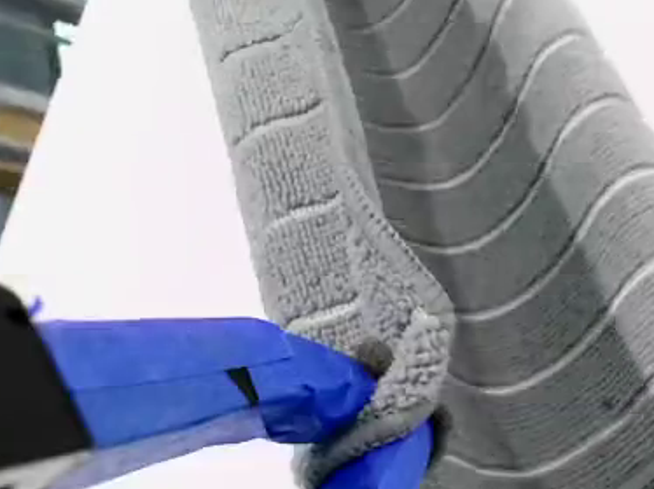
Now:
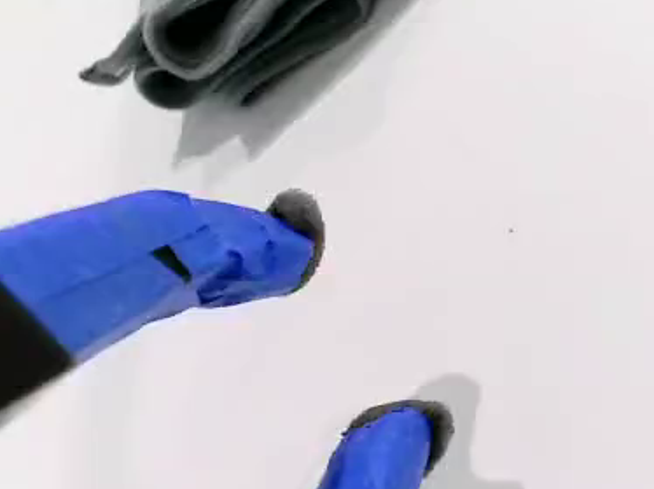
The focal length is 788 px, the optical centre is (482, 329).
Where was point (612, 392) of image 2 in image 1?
out of view
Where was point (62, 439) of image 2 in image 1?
out of view
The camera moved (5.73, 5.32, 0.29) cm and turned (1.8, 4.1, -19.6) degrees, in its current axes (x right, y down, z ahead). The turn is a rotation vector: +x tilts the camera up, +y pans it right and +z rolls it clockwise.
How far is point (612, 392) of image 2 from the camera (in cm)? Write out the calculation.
Same point in image 1: out of view, so can't triangulate
Estimated depth ≈ 14.3 cm
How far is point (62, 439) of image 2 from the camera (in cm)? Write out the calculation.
Same point in image 1: out of view, so can't triangulate
Estimated depth ≈ 25.4 cm
